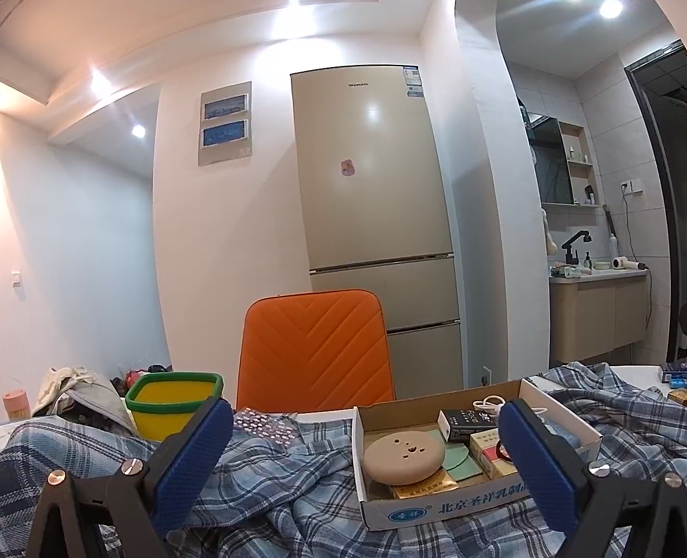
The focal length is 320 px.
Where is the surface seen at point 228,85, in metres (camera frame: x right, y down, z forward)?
(-0.698, -1.167, 1.551)

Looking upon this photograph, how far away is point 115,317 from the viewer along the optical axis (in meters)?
2.52

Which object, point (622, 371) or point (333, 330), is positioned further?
point (333, 330)

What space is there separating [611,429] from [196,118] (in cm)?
209.7

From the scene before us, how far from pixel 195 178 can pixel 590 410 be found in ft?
6.08

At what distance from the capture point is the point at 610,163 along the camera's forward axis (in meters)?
1.47

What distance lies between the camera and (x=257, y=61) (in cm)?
155.0

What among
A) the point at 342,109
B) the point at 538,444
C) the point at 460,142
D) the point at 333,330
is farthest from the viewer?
the point at 460,142

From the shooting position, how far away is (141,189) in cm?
301.5

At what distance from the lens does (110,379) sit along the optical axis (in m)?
2.31

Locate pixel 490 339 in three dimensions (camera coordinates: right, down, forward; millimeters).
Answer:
(684, 275, 1349)

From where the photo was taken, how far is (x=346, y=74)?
42.08 inches

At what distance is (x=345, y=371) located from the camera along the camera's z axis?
65.8 cm

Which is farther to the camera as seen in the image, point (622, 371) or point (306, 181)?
point (306, 181)

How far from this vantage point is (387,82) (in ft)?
3.52

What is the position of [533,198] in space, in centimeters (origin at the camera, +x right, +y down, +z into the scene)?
(81.0, -36.9, 116.8)

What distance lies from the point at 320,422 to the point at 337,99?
3.619 ft

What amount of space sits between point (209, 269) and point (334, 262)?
838mm

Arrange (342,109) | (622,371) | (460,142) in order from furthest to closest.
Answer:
1. (460,142)
2. (342,109)
3. (622,371)

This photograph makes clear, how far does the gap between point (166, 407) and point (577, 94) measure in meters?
2.81

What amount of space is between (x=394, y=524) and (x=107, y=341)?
3.18 m

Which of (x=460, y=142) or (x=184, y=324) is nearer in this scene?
(x=460, y=142)

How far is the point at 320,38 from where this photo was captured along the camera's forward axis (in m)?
1.55
